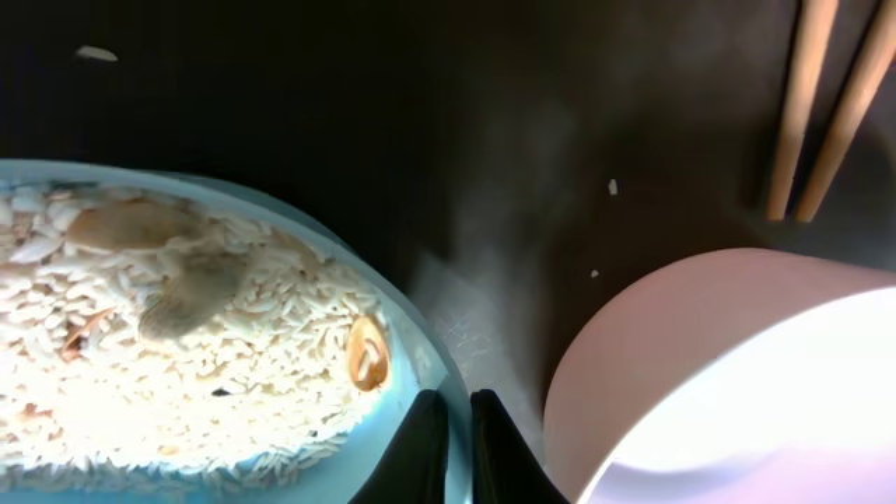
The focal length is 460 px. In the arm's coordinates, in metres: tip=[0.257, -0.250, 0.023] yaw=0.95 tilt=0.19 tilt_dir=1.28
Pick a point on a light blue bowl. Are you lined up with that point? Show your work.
Light blue bowl: at (422, 366)
Where the gripper would land: (428, 335)
Gap right in the picture ≈ -0.005 m
Gap up in the picture ≈ 0.003 m
Picture right, in the arm's axes = (cos(yaw), sin(yaw)) = (cos(0.95), sin(0.95)) = (0.582, 0.813)
Picture up, in the arm's axes = (-sin(yaw), cos(yaw)) = (-0.813, 0.582)
Move = gap right * picture right + gap up * picture up = -0.005 * (0.582, 0.813) + 0.003 * (-0.813, 0.582) = (-0.005, -0.002) m
New position = tip + move = (0.257, -0.250) + (-0.005, -0.002) = (0.252, -0.252) m
Distance to move = sqrt((-0.005)^2 + (-0.002)^2) = 0.005 m
Lined up (within 0.02 m)? 0.005 < 0.02, so yes
